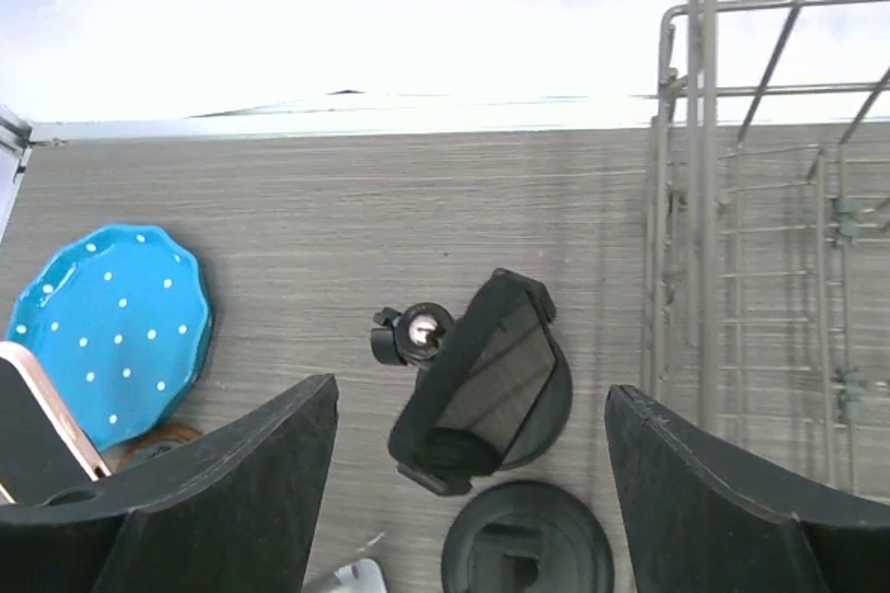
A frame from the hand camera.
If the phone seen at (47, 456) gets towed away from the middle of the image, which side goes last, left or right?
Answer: right
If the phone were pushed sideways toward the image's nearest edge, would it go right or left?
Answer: left
